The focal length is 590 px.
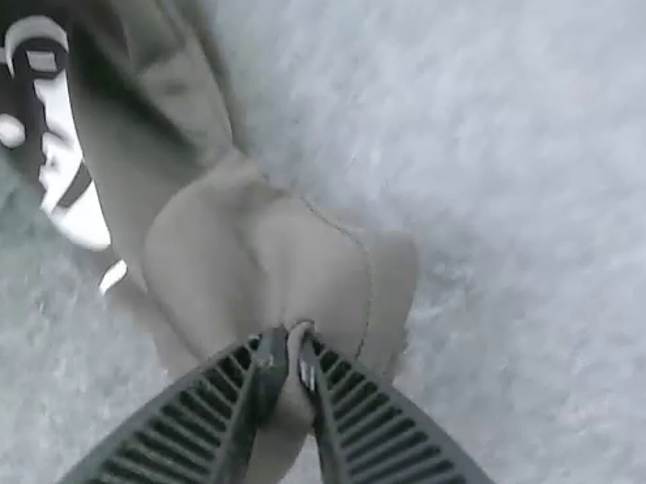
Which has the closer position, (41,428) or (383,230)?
(41,428)

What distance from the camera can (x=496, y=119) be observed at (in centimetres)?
36.9

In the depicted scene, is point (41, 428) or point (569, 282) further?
point (569, 282)

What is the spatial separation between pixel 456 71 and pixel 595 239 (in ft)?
0.456

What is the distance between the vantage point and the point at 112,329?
0.979 feet

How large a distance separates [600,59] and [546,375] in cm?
21.3

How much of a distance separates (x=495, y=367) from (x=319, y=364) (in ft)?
0.827

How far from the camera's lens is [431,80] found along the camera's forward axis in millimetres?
362

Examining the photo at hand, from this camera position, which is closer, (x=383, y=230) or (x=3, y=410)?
(x=3, y=410)

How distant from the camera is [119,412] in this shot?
0.293 m

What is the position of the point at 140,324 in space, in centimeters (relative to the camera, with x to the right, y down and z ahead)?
(-9.3, 4.2, 30.1)

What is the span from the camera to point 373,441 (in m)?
0.097

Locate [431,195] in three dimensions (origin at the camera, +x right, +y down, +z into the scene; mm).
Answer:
(65, -28, 351)

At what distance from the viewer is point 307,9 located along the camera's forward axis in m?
0.348

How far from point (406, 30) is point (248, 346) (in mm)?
290

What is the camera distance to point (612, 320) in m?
0.367

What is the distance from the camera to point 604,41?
0.396m

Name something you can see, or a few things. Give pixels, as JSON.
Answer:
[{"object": "olive shirt", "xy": [255, 262]}]
